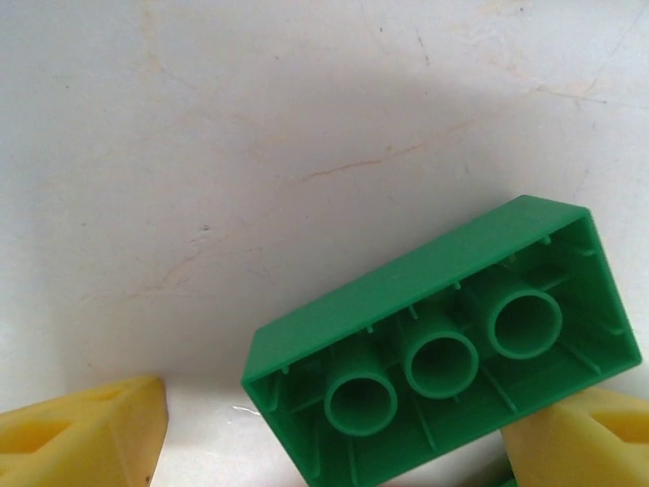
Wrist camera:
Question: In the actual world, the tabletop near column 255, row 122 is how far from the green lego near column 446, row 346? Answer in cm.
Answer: Approx. 5.7 cm

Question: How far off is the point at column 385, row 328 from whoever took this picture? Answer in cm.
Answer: Approx. 8.1 cm

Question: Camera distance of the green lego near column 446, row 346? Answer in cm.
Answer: Approx. 7.5 cm

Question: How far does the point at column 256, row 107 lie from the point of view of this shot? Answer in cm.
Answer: Approx. 7.9 cm

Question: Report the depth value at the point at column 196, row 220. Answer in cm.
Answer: Approx. 8.4 cm

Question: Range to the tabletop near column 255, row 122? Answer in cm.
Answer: Approx. 8.0 cm

